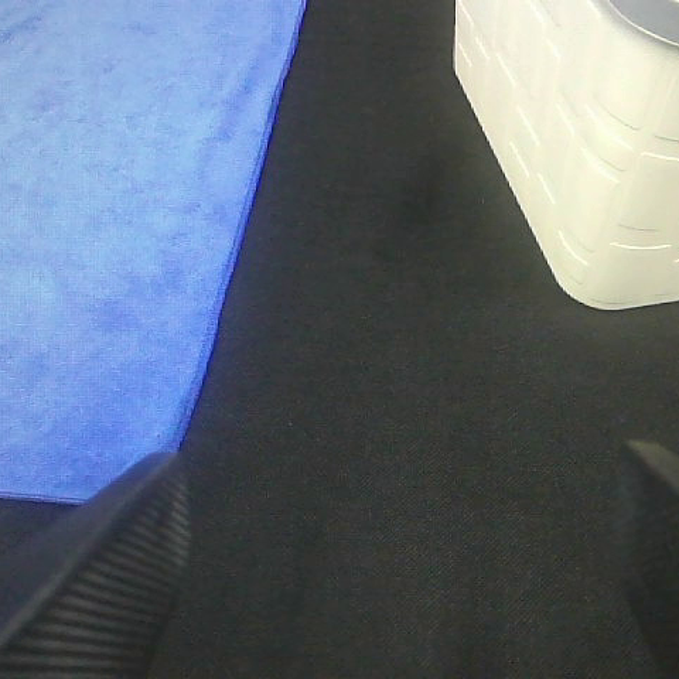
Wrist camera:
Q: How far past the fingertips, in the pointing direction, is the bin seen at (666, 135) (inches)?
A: 9.4 in ahead.
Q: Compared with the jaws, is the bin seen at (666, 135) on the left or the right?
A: Right.
